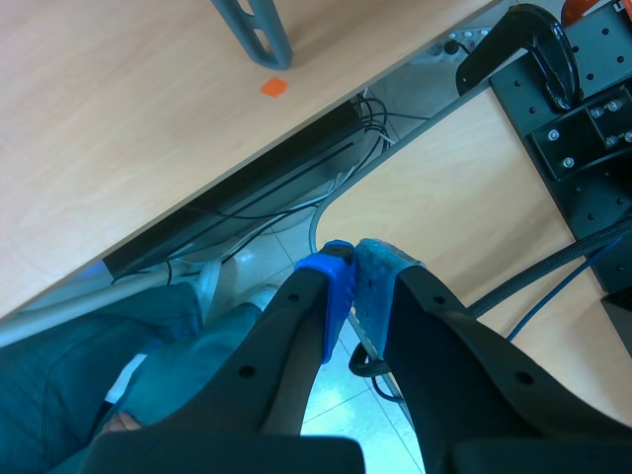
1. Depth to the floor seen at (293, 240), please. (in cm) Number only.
118.5
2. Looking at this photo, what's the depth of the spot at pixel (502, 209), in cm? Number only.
39.2
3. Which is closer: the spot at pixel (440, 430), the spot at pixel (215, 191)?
spot at pixel (440, 430)
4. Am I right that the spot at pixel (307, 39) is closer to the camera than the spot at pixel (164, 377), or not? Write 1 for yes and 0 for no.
1
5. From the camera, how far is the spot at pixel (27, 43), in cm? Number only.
43.9
